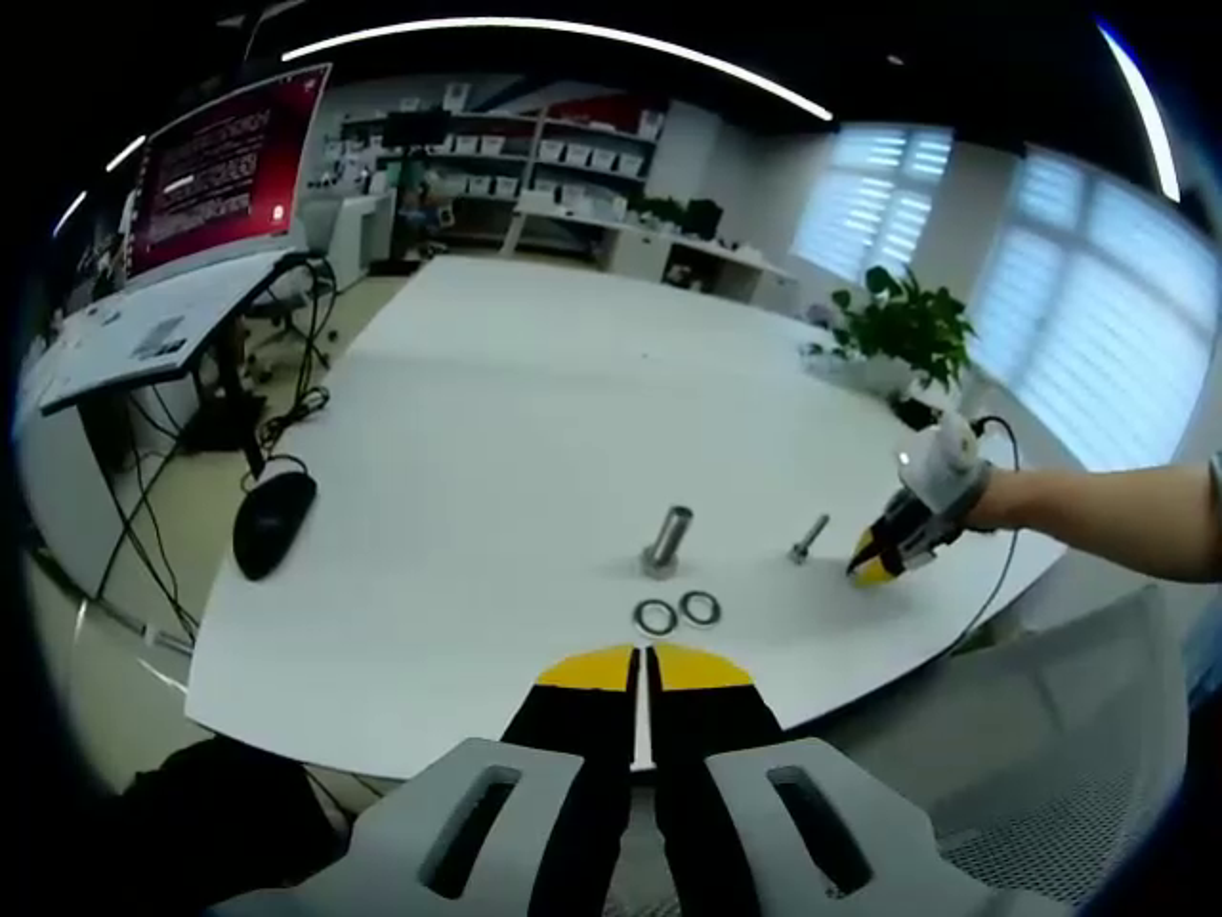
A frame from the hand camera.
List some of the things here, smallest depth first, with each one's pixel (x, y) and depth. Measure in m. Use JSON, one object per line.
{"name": "green potted plant", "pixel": [905, 331], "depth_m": 0.797}
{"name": "white storage bin", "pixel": [463, 144], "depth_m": 3.546}
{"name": "white storage bin", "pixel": [548, 149], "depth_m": 3.844}
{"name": "white storage bin", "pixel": [451, 184], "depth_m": 3.846}
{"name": "white storage bin", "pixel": [575, 153], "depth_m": 3.935}
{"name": "white storage bin", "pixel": [480, 186], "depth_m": 3.968}

